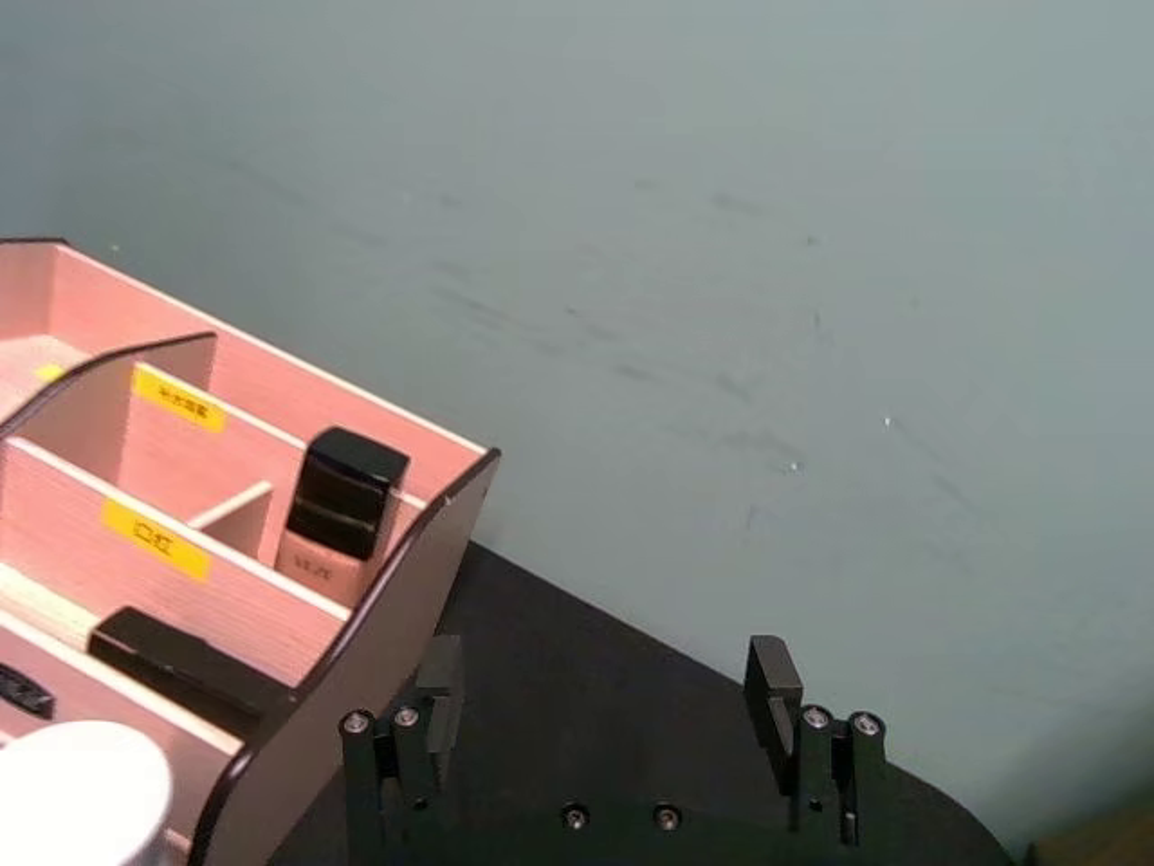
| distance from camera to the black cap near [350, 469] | 27.5 centimeters |
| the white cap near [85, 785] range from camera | 13.7 centimeters |
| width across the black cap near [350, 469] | 3.6 centimeters |
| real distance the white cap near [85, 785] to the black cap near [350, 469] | 14.8 centimeters |
